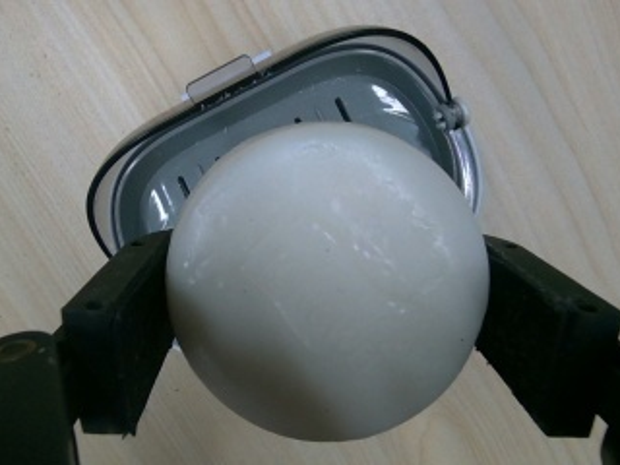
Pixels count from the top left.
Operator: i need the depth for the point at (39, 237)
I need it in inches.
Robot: 7.3 in
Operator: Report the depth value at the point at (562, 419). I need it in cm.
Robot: 7.4 cm
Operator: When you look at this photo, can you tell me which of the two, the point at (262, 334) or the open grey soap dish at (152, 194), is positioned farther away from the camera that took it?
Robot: the open grey soap dish at (152, 194)
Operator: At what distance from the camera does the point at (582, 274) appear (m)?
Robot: 0.206 m
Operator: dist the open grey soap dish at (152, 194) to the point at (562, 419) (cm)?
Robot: 14.1 cm
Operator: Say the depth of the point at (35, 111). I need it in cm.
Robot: 17.6 cm
